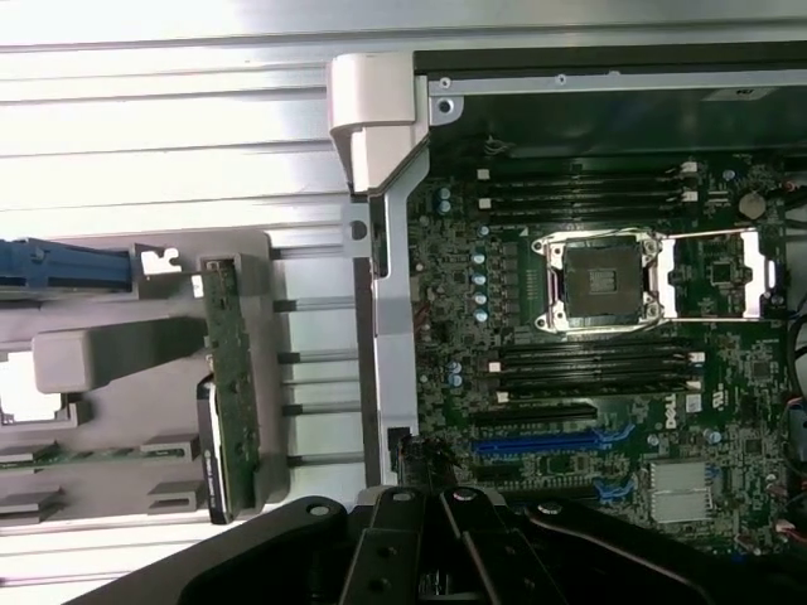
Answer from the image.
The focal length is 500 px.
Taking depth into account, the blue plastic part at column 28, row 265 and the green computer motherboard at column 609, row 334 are 0.358 m apart.
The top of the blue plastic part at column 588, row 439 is 0.033 m above the tabletop.
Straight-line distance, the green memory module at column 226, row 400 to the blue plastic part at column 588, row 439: 0.254 m.
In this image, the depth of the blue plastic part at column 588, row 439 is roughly 0.362 m.
